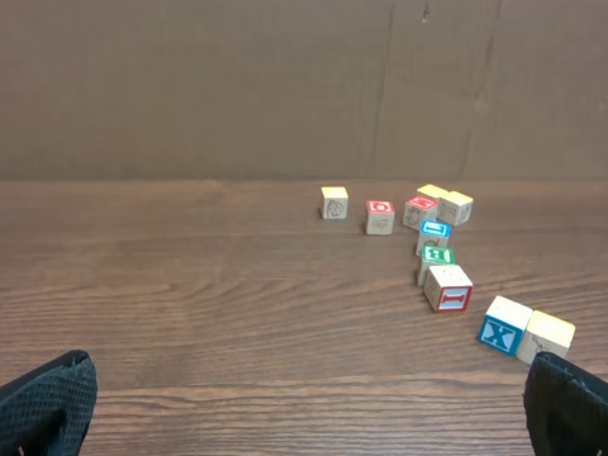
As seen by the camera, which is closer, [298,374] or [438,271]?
[298,374]

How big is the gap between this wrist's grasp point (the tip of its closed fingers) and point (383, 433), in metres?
0.203

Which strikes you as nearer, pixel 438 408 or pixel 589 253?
pixel 438 408

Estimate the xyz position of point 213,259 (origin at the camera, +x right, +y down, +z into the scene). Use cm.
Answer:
(-9.5, 3.3, 43.1)

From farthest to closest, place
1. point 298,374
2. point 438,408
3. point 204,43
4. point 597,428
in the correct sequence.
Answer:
point 204,43
point 298,374
point 438,408
point 597,428

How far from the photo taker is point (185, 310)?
361 millimetres

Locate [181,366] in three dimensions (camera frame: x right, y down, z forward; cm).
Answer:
(-9.2, 10.4, 30.8)

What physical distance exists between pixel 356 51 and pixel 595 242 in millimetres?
377

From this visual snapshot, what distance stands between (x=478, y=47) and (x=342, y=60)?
0.184 metres

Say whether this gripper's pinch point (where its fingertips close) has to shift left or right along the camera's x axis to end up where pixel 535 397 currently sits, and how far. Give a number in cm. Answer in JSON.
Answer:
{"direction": "right", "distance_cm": 4.8}

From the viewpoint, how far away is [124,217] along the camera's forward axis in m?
0.506

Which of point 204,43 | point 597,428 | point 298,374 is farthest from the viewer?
point 204,43

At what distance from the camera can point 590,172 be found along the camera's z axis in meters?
0.663

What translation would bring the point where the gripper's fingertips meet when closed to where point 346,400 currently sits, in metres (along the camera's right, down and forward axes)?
(0.030, 0.086, 0.190)

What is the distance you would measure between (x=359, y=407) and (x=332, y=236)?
229 mm

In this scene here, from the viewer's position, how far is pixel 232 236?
47.3 cm

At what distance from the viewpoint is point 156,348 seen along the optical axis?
322 mm

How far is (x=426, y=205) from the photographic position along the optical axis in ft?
1.596

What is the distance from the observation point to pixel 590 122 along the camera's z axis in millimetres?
618

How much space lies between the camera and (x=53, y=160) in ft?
1.923

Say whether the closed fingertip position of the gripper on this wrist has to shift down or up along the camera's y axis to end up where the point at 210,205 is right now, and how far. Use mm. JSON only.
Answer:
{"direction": "up", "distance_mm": 63}

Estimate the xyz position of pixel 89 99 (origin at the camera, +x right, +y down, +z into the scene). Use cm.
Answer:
(-28.7, -17.2, 54.7)

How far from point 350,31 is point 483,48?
0.184 metres

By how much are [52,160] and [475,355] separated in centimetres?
59.5

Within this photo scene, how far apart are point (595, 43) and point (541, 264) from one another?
34.8cm

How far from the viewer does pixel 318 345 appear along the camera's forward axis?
0.331m

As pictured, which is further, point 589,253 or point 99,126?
point 99,126
